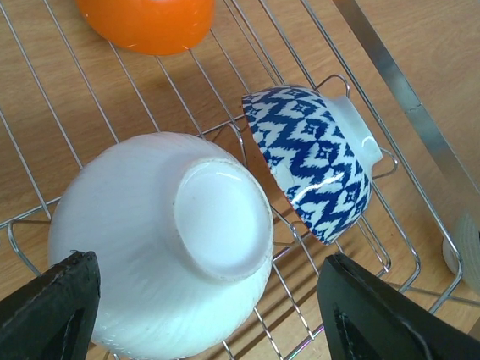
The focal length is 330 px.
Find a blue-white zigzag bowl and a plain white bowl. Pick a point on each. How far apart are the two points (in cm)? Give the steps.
Blue-white zigzag bowl: pixel (319, 147), depth ≈ 18.0 cm
Plain white bowl: pixel (173, 218), depth ≈ 12.8 cm
Difference across the image ≈ 7.9 cm
Depth difference = 18.0 - 12.8 = 5.2 cm
Distance = √(difference across the image² + depth difference²) = √(7.9² + 5.2²) = 9.5 cm
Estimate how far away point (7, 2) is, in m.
0.26
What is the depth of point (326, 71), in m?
0.36
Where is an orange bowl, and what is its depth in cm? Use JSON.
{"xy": [147, 2], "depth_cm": 23.1}
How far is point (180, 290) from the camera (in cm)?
13.0
